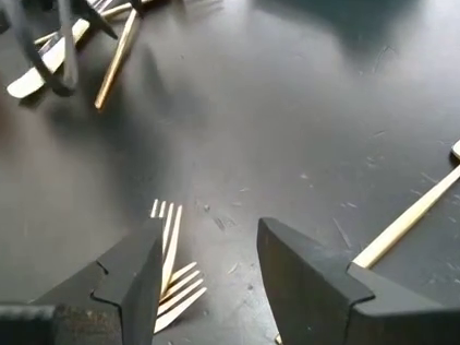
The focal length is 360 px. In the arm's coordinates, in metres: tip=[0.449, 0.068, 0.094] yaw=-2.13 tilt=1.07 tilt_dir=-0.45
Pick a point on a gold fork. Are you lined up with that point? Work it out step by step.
Gold fork: at (178, 299)
Spot straight below the gripper: (233, 325)
Offset right in the image ≈ -0.029 m
Offset up in the image ≈ 0.014 m
Image right, in the arm's axes = (cos(yaw), sin(yaw)) = (cos(-2.13), sin(-2.13)) = (-0.531, -0.848)
Image up, in the arm's axes = (-sin(yaw), cos(yaw)) = (0.848, -0.531)
Move = offset right × image right + offset up × image up = -0.029 × (-0.531, -0.848) + 0.014 × (0.848, -0.531) = (0.027, 0.017) m
Target = tip + move = (0.449, 0.068) + (0.027, 0.017) = (0.476, 0.085) m
Distance to move = √(0.027² + 0.017²) = 0.032 m
Lined up (within 0.02 m)? 0.032 ≥ 0.02, so no
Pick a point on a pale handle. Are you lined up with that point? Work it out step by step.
Pale handle: at (372, 253)
Spot straight below the gripper: (233, 325)
Offset right in the image ≈ 0.077 m
Offset up in the image ≈ 0.033 m
Image right, in the arm's axes = (cos(yaw), sin(yaw)) = (cos(-2.13), sin(-2.13)) = (-0.531, -0.848)
Image up, in the arm's axes = (-sin(yaw), cos(yaw)) = (0.848, -0.531)
Move = offset right × image right + offset up × image up = 0.077 × (-0.531, -0.848) + 0.033 × (0.848, -0.531) = (-0.013, -0.083) m
Target = tip + move = (0.449, 0.068) + (-0.013, -0.083) = (0.436, -0.015) m
Distance to move = √((-0.013)² + (-0.083)²) = 0.084 m
Lined up (within 0.02 m)? 0.084 ≥ 0.02, so no
